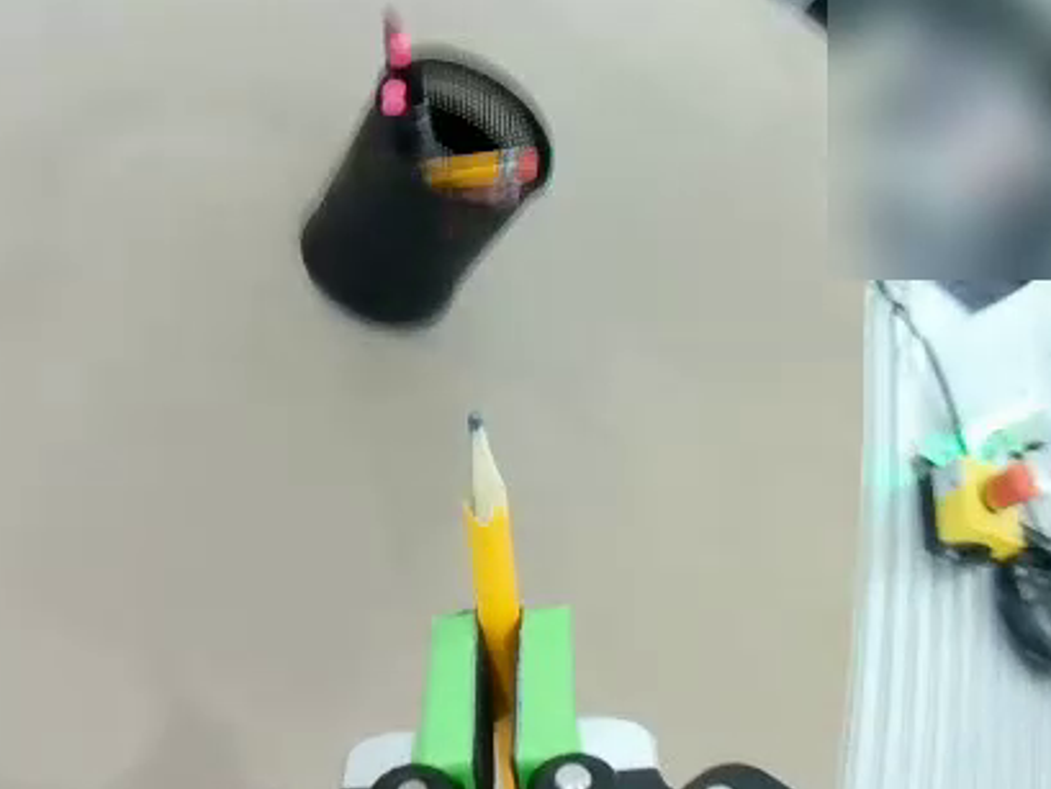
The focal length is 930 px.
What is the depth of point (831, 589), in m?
0.501
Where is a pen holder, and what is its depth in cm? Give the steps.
Location: (386, 242)
Opposite edges: (329, 296), (504, 81)
Apparent span = sqrt((504 - 329)^2 + (296 - 81)^2) = 277 px
True span ≈ 12.7 cm
Distance from the camera = focal length * true span / apparent span = 930 * 12.7 / 277 = 42.6 cm
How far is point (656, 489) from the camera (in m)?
0.474
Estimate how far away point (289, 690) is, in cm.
34.5
